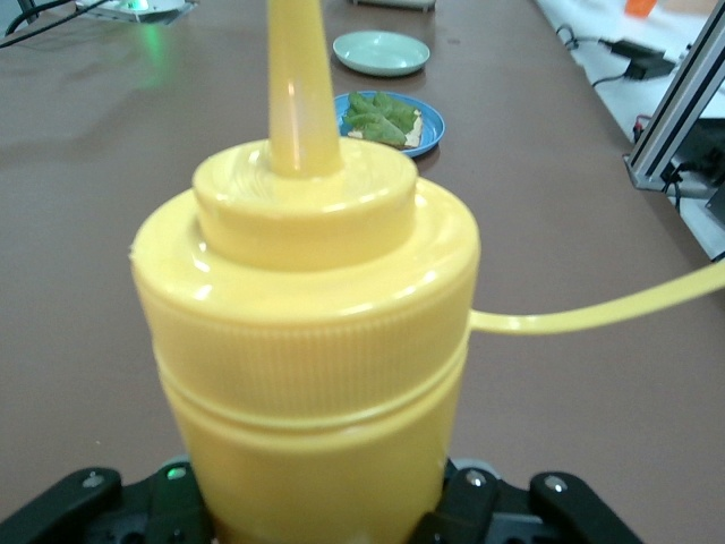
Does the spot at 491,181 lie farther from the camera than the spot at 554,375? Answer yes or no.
yes
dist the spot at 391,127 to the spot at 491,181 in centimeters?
approximately 16.4 centimeters
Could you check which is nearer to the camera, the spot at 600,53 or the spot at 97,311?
the spot at 97,311
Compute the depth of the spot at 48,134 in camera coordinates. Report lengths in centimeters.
approximately 62.5 centimeters
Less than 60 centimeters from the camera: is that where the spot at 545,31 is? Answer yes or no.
no
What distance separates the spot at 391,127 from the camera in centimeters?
approximately 64.1 centimeters
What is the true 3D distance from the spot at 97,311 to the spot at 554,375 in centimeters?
approximately 43.5 centimeters
